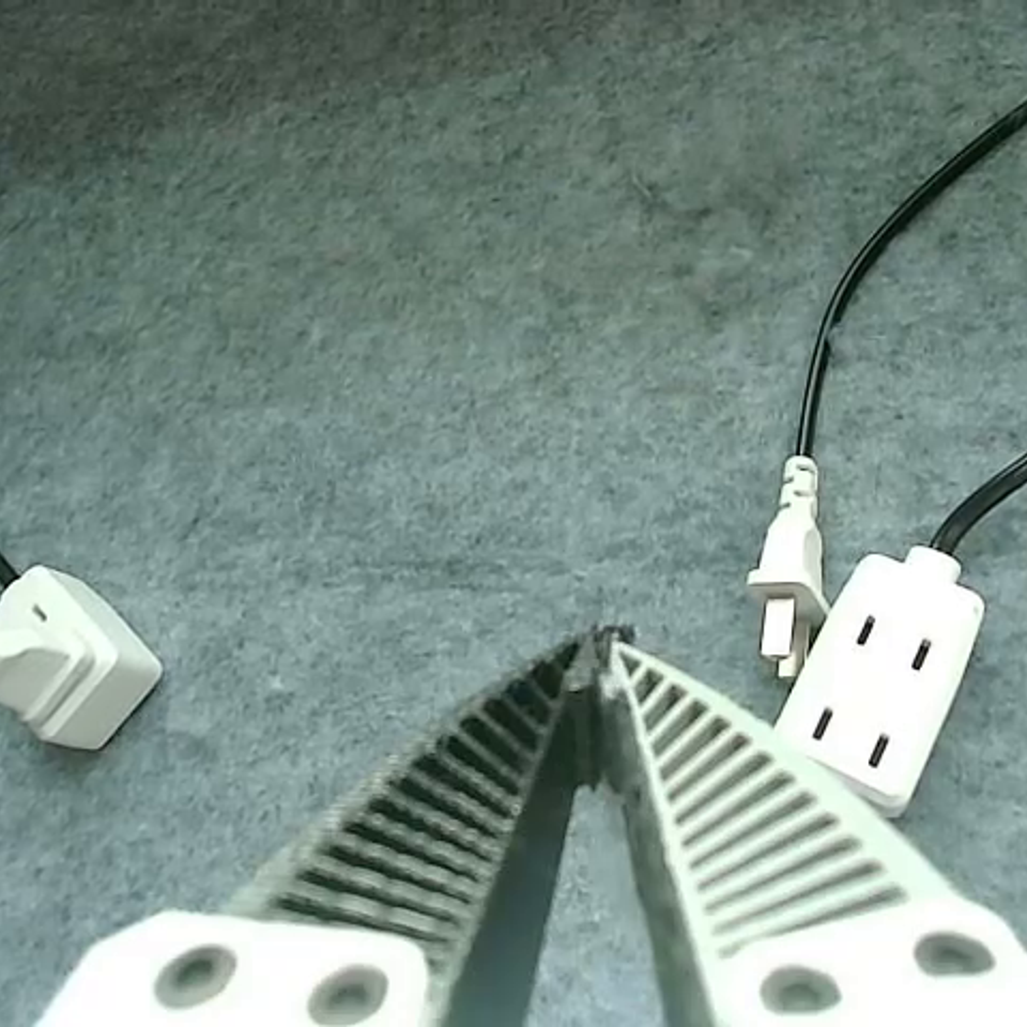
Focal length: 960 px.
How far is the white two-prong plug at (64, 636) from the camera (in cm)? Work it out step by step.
Actual size ≈ 3.7 cm
Edges: (11, 708), (96, 595)
Size in pixels = √((96 - 11)² + (708 - 595)²) = 141 px
Distance from the camera = focal length · actual size / size in pixels = 960 · 3.7 / 141 = 25.2 cm
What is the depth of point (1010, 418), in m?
0.230
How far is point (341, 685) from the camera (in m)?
0.250
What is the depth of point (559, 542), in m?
0.249
